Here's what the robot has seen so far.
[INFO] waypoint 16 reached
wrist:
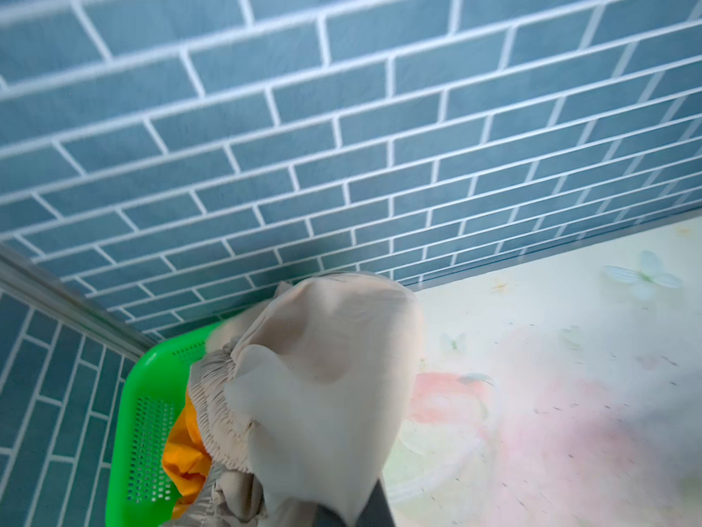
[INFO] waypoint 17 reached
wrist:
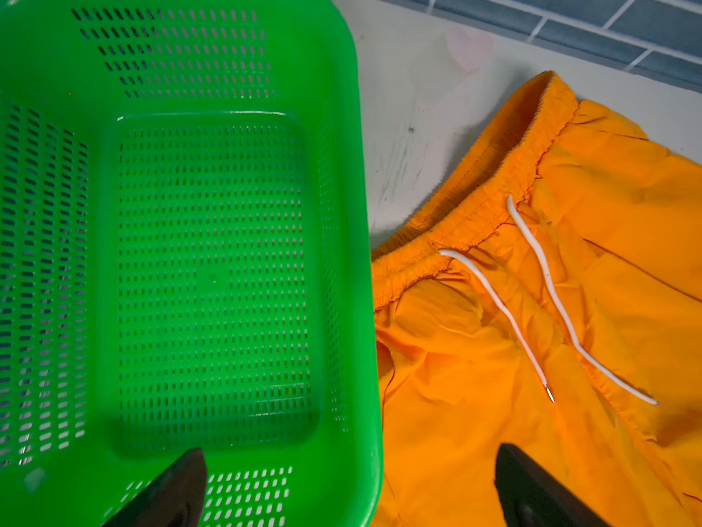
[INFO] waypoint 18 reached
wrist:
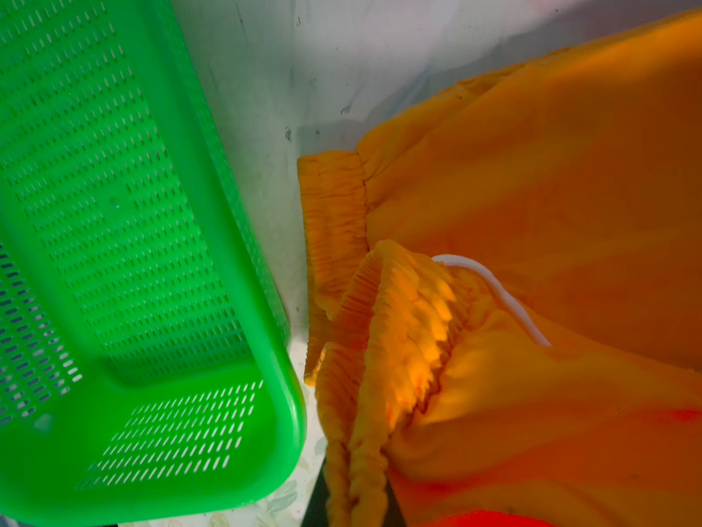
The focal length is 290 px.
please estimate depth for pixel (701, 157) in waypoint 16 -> I'd estimate 51.8 centimetres.
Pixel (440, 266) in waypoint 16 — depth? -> 58.4 centimetres, roughly.
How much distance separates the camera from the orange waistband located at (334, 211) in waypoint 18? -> Roughly 19.7 centimetres from the viewpoint.
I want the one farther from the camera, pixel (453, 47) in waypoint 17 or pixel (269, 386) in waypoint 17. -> The more distant is pixel (453, 47) in waypoint 17.
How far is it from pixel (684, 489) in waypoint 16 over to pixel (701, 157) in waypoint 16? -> Looks like 49.3 centimetres.
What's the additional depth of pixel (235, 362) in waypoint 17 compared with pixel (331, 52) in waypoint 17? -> By about 4.6 centimetres.
